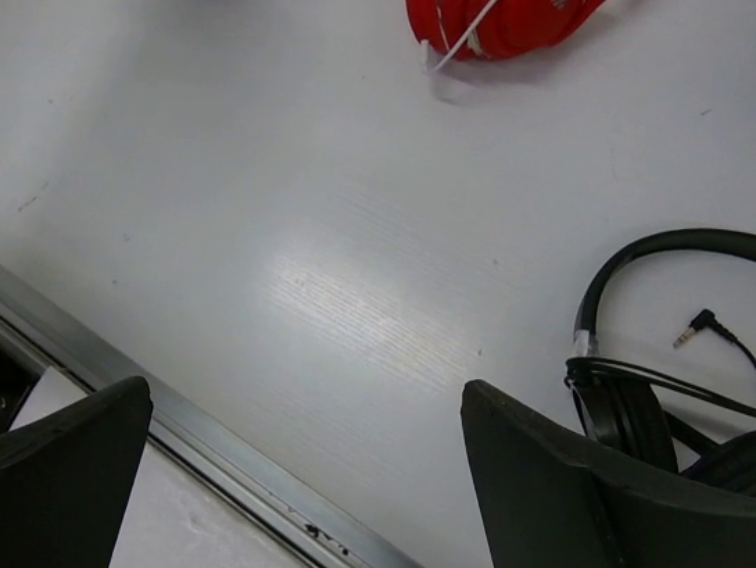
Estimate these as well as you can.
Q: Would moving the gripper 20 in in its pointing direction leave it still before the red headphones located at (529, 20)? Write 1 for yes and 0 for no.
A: 0
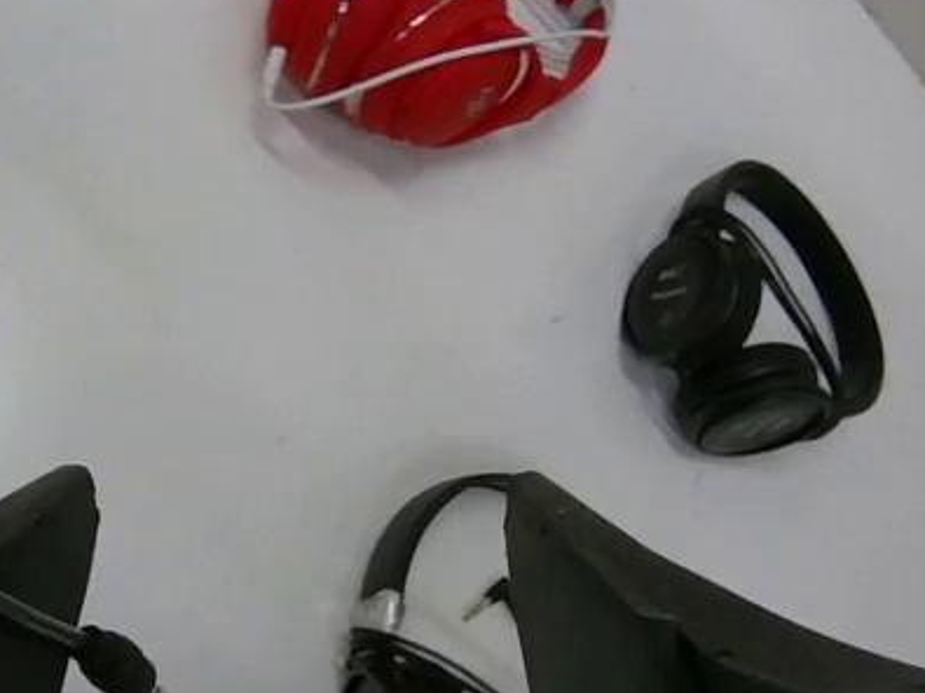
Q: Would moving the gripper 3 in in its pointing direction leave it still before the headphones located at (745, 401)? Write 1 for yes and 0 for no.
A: 1
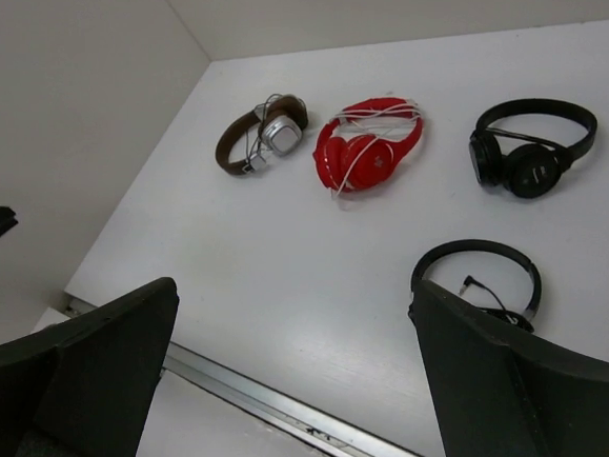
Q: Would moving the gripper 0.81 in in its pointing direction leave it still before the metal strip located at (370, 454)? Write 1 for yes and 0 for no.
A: 1
